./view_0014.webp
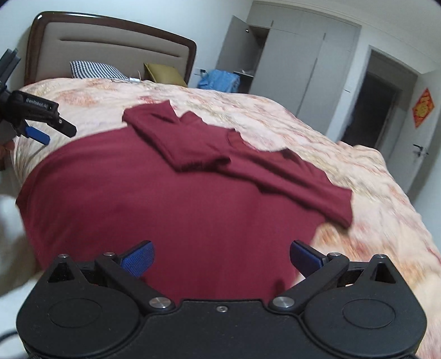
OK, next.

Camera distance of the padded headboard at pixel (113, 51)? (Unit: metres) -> 1.38
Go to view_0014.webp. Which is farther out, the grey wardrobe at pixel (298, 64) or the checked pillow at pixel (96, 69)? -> grey wardrobe
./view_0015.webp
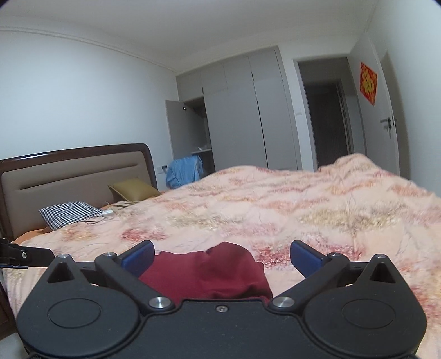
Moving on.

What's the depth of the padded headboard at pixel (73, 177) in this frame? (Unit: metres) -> 1.47
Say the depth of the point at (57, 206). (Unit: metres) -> 1.13
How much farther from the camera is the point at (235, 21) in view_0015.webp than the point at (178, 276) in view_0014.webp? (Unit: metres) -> 2.13
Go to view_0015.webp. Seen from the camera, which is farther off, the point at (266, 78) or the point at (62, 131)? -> point at (266, 78)
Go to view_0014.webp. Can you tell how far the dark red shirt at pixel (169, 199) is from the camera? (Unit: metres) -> 0.22
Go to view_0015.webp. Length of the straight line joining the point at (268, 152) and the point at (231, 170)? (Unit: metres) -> 1.28
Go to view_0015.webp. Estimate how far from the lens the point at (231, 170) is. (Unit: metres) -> 1.84
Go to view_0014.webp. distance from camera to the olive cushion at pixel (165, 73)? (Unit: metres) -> 1.77
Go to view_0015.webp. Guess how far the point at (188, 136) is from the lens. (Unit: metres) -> 3.49
